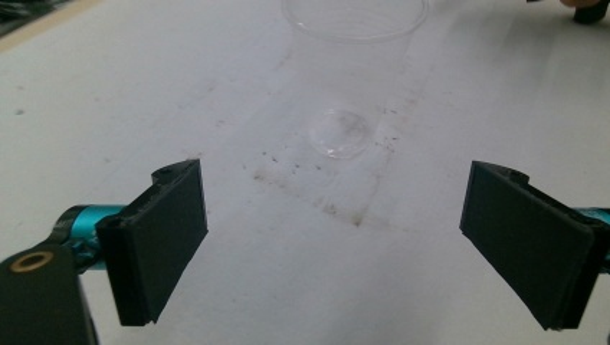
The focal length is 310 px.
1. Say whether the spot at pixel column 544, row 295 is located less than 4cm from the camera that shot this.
no
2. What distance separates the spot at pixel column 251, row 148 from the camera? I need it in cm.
21.9cm
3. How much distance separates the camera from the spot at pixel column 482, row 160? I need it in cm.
21.0cm
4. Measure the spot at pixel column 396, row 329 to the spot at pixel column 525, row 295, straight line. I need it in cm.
8.8cm
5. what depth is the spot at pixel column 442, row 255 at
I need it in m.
0.172m
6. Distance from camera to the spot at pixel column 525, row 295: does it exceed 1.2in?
yes
